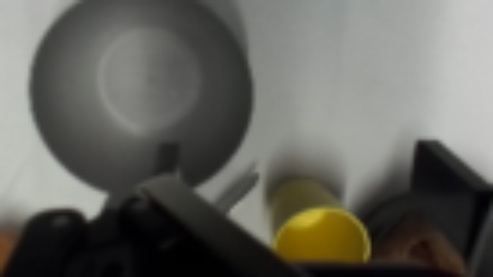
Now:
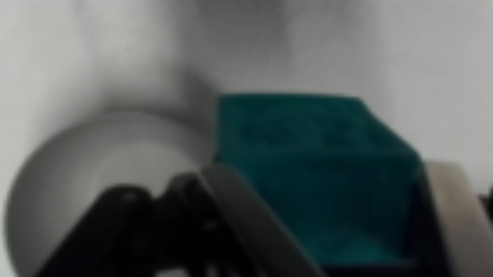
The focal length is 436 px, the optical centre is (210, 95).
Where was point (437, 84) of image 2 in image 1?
[401, 49]
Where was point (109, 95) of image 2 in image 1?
out of view
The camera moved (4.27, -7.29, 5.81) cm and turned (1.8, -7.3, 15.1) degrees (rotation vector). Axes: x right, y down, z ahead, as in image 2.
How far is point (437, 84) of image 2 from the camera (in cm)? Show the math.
Same point in image 1: (401, 49)
Lens distortion: small
With the camera's turn undone = (401, 49) rotated by (-1.8, 7.3, -15.1) degrees = (451, 2)
Disparity in y = 2 − 84 = -82 px
Pixels from centre = 2 − 95 = -93 px
Depth = (focal length × move down − pixels from centre × move ahead) / disparity = (436 × (-7.29) − (-93) × 5.81) / (-82) = (-3178.44 − (-540.33)) / (-82) = -2638.11 / (-82) = 32.2 cm
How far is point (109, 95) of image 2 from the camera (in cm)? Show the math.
Same point in image 1: out of view, so can't triangulate
Depth by eye ≈ 32.7 cm
